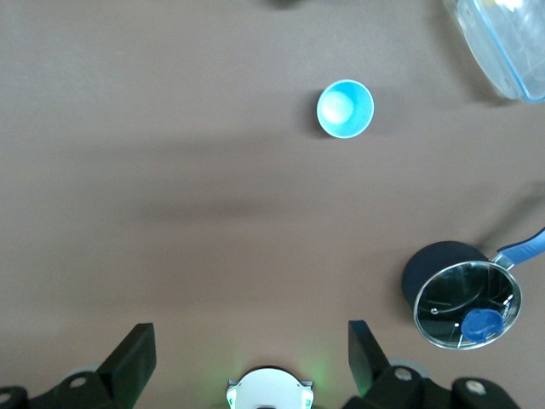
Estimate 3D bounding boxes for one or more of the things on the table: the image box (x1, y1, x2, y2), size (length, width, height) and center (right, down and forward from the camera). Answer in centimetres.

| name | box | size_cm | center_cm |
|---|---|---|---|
| light blue cup | [317, 79, 374, 139] | [8.3, 7.5, 5.1] | [10.9, -14.5, 50.2] |

